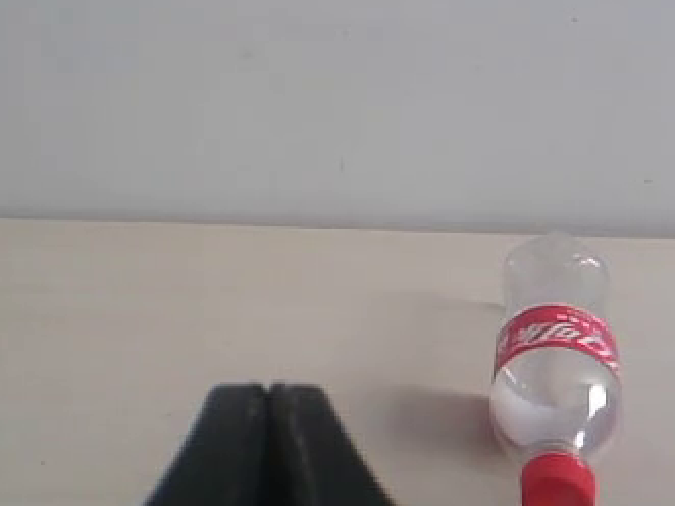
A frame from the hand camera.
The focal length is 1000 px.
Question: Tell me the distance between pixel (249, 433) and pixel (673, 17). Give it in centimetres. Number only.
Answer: 71.5

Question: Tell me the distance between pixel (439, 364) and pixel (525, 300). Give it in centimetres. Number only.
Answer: 6.1

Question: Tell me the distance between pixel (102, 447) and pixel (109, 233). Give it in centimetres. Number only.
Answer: 24.1

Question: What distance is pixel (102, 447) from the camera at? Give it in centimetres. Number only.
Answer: 48.0

